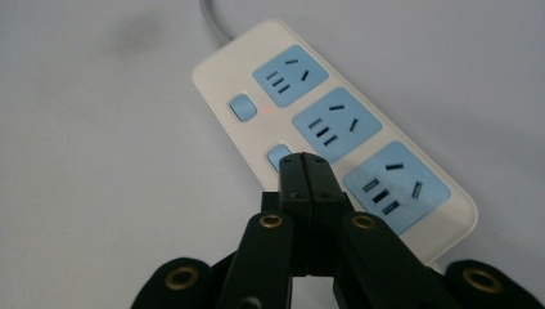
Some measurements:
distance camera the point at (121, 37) About 254 millimeters from the camera.
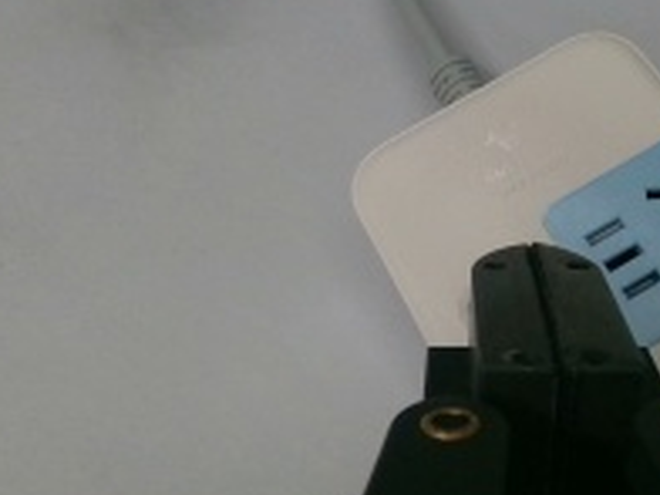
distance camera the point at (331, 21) About 211 millimeters from the camera.
